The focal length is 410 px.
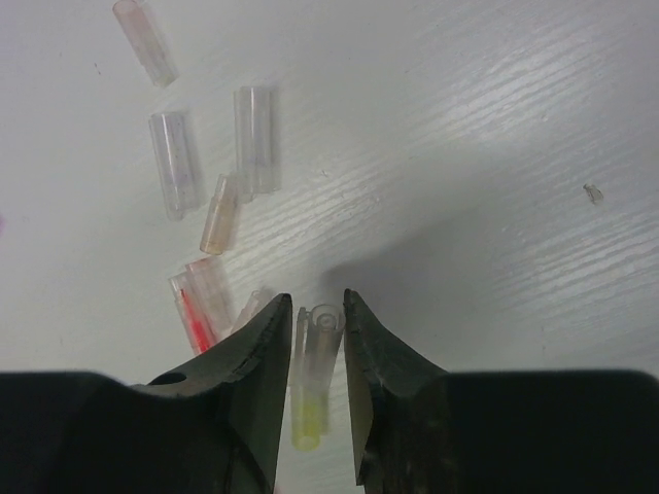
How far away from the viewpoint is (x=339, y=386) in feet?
0.564

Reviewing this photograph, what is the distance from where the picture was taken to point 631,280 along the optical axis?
0.134 meters

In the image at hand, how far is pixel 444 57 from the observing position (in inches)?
5.36

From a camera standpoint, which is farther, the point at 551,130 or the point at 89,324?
the point at 89,324

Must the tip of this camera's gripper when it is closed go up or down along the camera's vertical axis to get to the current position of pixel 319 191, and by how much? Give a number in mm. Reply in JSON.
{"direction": "up", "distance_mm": 42}

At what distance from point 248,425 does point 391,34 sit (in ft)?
0.426

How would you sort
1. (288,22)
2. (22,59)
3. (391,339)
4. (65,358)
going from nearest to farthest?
(391,339)
(288,22)
(22,59)
(65,358)

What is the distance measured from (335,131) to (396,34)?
3.9 cm

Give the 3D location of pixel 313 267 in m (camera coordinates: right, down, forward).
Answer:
(-0.007, 0.007, 0.164)

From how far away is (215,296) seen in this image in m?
0.180

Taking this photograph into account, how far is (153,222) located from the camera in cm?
18.2

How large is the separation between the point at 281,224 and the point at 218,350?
3.12 inches

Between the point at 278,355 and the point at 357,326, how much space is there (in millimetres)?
24

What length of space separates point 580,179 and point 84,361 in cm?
24.0

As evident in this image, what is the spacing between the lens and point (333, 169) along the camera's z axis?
154mm

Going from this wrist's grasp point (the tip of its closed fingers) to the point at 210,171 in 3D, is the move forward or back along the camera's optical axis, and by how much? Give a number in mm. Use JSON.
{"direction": "forward", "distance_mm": 20}

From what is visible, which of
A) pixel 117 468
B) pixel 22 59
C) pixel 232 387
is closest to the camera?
pixel 117 468

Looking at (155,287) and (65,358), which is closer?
(155,287)

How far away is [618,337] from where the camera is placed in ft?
0.453

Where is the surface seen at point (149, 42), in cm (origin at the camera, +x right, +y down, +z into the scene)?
(-7.4, -8.5, 16.5)

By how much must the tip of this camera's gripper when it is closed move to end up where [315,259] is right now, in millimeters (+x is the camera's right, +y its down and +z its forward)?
(-1, -15, 14)

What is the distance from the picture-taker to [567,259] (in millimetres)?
138

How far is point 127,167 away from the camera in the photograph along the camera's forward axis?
0.180 metres

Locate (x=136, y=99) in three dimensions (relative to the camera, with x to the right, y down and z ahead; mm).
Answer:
(-83, -64, 172)

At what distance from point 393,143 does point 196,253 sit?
97 millimetres

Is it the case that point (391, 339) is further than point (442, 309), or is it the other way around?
point (442, 309)

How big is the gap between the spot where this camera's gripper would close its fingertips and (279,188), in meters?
0.048
